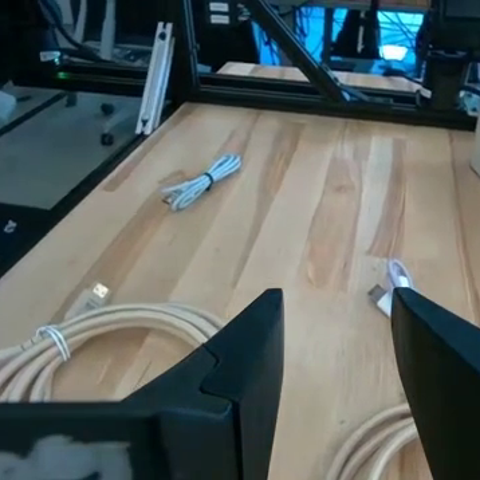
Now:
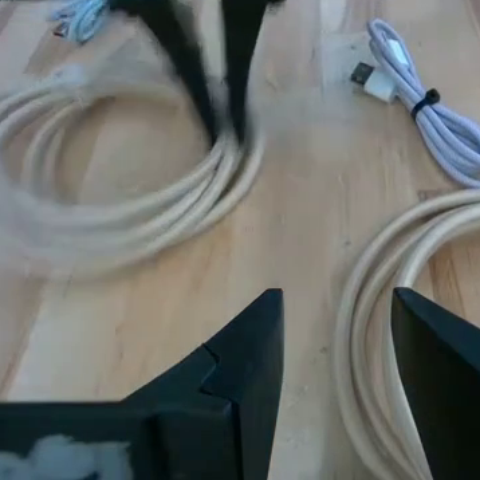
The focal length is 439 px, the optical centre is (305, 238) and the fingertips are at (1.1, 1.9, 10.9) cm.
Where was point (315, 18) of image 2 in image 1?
[352, 238]
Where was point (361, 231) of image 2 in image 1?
[355, 414]
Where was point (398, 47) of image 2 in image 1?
[406, 282]
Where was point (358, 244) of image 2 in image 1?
[351, 424]
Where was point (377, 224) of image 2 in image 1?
[368, 411]
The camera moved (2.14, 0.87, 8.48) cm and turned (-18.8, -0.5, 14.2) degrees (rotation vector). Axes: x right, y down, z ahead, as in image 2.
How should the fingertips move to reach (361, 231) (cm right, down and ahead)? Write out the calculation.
In image 1: (355, 414)
Lens distortion: small
Without the rotation = (355, 414) rotated by (18.8, 0.5, -14.2) degrees = (377, 246)
Disparity in x = 377 − 361 = 16 px
Pixels from centre = 377 − 305 = 72 px
Depth = (focal length × move right − pixels from centre × move ahead) ÷ disparity = (439 × 2.14 − 72 × 8.48) ÷ 16 = (939.46 − 610.56) ÷ 16 = 328.9 ÷ 16 = 20.6 cm
Right of the camera = (x − centre x) × depth ÷ focal length = (361 − 305) × 20.6 ÷ 439 = 2.6 cm
Down from the camera = (y − centre y) × depth ÷ focal length = (231 − 238) × 20.6 ÷ 439 = -0.3 cm
Offset = (right, down, depth) − fingertips = (2.6, -0.3, 20.6) − (1.1, 1.9, 10.9) = (1.5, -2.2, 9.7) cm
Between the fingers? no
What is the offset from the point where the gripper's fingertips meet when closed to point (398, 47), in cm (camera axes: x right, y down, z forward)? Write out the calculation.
In image 1: (406, 282)
Lens distortion: small
Without the rotation = (406, 282) rotated by (18.8, 0.5, -14.2) degrees = (403, 109)
Disparity in y = 109 − 47 = 62 px
Pixels from centre = 109 − 238 = -129 px
Depth = (focal length × move down − pixels from centre × move ahead) ÷ disparity = (439 × 0.87 − (-129) × 8.48) ÷ 62 = (381.93 − (-1093.92)) ÷ 62 = 1475.85 ÷ 62 = 23.8 cm
Right of the camera = (x − centre x) × depth ÷ focal length = (398 − 305) × 23.8 ÷ 439 = 5.0 cm
Down from the camera = (y − centre y) × depth ÷ focal length = (47 − 238) × 23.8 ÷ 439 = -10.4 cm
Offset = (right, down, depth) − fingertips = (5.0, -10.4, 23.8) − (1.1, 1.9, 10.9) = (3.9, -12.3, 12.9) cm
Between the fingers? no
